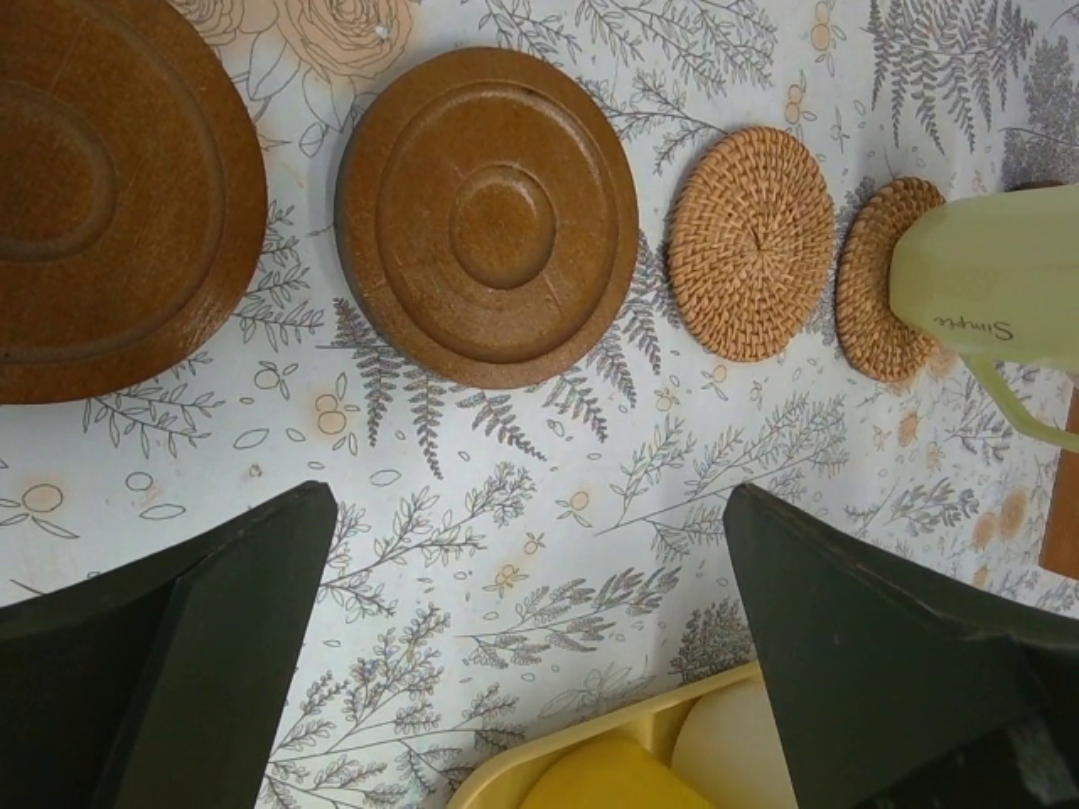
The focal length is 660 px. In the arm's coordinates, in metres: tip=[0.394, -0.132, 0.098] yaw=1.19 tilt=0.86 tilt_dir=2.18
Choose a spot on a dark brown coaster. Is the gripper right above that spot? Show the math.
Dark brown coaster: at (489, 201)
Going straight down, the gripper lands at: (394, 428)
Offset right in the picture: about 0.034 m
Offset up in the picture: about 0.075 m
Picture right, in the arm's axes = (cos(yaw), sin(yaw)) = (cos(1.19), sin(1.19)) = (0.372, 0.928)
Picture up, in the arm's axes = (-sin(yaw), cos(yaw)) = (-0.928, 0.372)
Move = offset right * picture right + offset up * picture up = 0.034 * (0.372, 0.928) + 0.075 * (-0.928, 0.372) = (-0.057, 0.059) m
Target = tip + move = (0.394, -0.132) + (-0.057, 0.059) = (0.337, -0.073) m
Length of the move = sqrt((-0.057)^2 + 0.059^2) = 0.082 m
Lined up (within 0.02 m)? 0.082 >= 0.02, so no
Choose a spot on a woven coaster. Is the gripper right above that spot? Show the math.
Woven coaster: at (754, 226)
Going straight down, the gripper lands at: (394, 428)
Offset right in the picture: about 0.159 m
Offset up in the picture: about 0.072 m
Picture right, in the arm's axes = (cos(yaw), sin(yaw)) = (cos(1.19), sin(1.19)) = (0.372, 0.928)
Picture up, in the arm's axes = (-sin(yaw), cos(yaw)) = (-0.928, 0.372)
Move = offset right * picture right + offset up * picture up = 0.159 * (0.372, 0.928) + 0.072 * (-0.928, 0.372) = (-0.008, 0.174) m
Target = tip + move = (0.394, -0.132) + (-0.008, 0.174) = (0.386, 0.042) m
Length of the move = sqrt((-0.008)^2 + 0.174^2) = 0.174 m
Lined up (within 0.02 m)? 0.174 >= 0.02, so no
